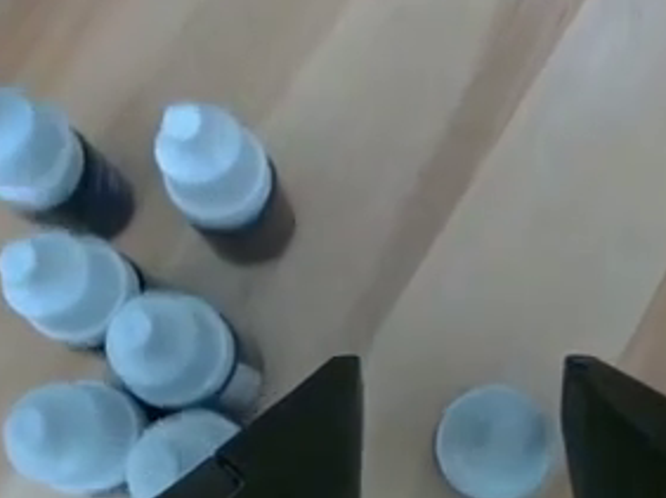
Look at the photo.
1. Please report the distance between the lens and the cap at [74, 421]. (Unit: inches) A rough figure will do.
~4 in.
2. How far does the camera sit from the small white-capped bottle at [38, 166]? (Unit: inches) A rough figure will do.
~5 in.
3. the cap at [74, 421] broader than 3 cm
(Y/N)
N.
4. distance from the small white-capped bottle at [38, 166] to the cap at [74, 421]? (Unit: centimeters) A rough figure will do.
~5 cm.
